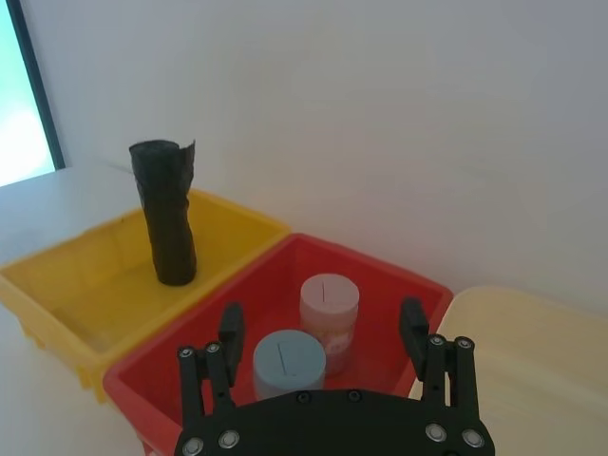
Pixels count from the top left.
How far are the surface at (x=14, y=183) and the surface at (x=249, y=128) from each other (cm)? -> 45
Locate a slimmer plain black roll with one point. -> (x=168, y=214)
